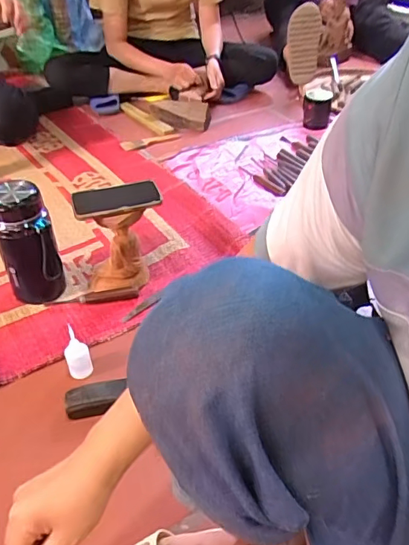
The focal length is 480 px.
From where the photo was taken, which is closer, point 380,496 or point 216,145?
point 380,496

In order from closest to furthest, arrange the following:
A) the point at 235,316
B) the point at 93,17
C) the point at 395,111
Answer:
the point at 235,316
the point at 395,111
the point at 93,17

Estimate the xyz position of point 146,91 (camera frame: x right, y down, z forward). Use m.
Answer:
(-0.192, -0.594, 1.615)

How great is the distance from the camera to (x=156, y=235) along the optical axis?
1009 mm

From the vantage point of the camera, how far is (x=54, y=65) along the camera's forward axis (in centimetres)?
143.7

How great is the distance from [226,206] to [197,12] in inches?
37.14

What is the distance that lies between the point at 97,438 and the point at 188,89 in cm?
131.2

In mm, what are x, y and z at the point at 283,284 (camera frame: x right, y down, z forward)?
(39, 6, 235)

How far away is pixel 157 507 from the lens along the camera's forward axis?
0.574 metres

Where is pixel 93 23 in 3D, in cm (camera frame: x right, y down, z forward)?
(-41.3, -92.4, 183.7)

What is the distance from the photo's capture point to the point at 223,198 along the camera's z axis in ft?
3.686

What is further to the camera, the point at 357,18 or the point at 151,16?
the point at 357,18

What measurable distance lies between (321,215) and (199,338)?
14.2 cm

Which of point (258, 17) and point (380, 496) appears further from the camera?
point (258, 17)

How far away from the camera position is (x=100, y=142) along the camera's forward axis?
140.4 cm

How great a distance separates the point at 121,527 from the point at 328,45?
183.4cm

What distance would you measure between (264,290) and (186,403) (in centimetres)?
6.4

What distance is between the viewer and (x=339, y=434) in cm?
23.0

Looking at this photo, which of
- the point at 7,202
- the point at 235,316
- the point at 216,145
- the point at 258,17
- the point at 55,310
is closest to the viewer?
the point at 235,316

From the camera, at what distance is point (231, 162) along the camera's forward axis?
1282mm

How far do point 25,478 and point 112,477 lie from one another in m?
0.301

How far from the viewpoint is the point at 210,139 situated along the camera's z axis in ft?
4.908

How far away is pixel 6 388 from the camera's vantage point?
719mm
